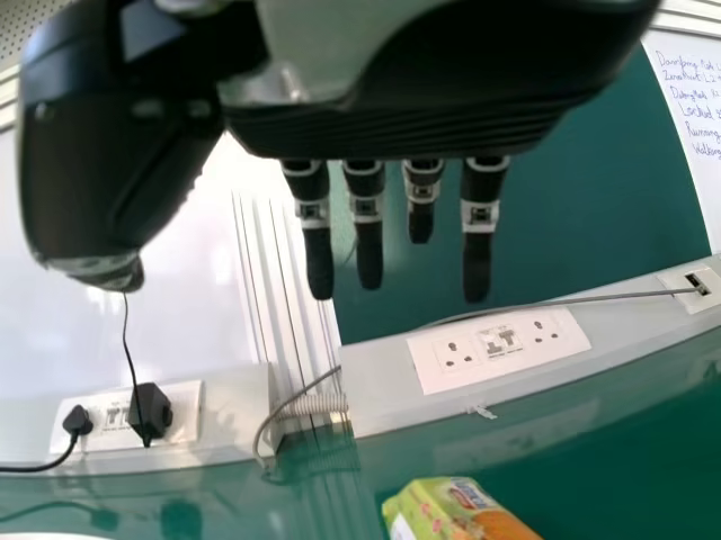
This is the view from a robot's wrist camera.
estimated depth of the point at [135, 462]: 43.0 cm
depth of the point at [553, 482]: 30.7 cm
depth of the point at [156, 377]: 54.9 cm
depth diff the point at [36, 318] - the point at [540, 416]: 12.3 cm
the point at [233, 214] distance from lens: 58.3 cm
distance between the point at [450, 221] and the point at [135, 462]: 52.5 cm
camera range to the point at [450, 221]: 60.1 cm
